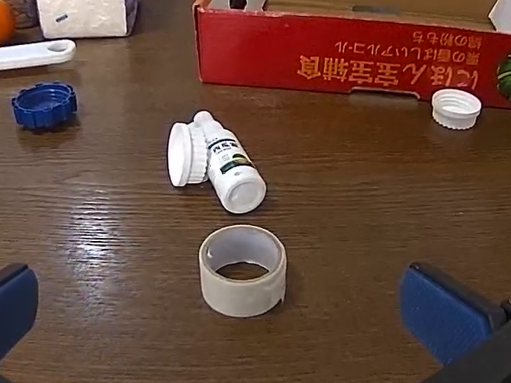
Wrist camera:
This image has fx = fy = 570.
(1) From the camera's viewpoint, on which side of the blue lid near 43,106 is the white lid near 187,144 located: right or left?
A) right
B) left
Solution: A) right
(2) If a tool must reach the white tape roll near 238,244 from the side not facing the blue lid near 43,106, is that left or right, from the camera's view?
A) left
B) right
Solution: B) right
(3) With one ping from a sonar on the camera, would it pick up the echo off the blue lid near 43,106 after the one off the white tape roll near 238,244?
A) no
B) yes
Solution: B) yes
